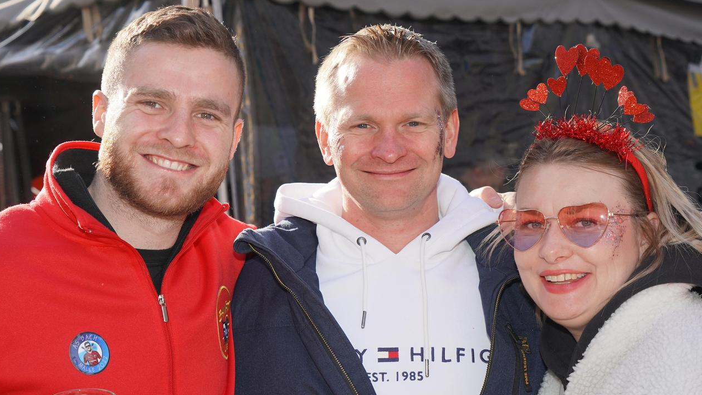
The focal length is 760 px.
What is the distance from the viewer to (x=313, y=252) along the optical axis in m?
2.56

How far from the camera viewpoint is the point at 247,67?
4.11 meters

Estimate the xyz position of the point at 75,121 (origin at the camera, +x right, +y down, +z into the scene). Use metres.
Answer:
(-1.71, -0.47, 4.70)

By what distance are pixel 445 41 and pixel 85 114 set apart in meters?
2.30

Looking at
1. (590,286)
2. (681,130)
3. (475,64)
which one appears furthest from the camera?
(681,130)

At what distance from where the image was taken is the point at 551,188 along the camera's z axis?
2.05 m

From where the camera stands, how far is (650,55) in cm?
571

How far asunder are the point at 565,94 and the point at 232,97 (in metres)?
3.48

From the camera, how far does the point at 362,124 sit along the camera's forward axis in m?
2.61

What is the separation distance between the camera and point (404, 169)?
2565 mm

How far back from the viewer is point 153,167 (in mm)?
2117

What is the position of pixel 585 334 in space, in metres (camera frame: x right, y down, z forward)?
(0.59, 0.35, 1.90)

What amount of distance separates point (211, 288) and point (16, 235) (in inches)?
23.2

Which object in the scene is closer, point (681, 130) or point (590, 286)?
point (590, 286)

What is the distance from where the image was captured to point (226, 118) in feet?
7.38

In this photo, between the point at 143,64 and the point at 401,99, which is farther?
the point at 401,99

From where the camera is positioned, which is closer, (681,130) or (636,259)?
(636,259)

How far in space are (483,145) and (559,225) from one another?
3.23 m

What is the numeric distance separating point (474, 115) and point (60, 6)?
267 cm

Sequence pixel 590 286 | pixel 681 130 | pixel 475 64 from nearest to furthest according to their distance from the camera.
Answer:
pixel 590 286
pixel 475 64
pixel 681 130

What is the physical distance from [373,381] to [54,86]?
10.3 ft

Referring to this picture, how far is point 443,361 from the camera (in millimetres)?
2326

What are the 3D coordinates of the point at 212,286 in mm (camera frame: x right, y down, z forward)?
(-423, 271, 2295)
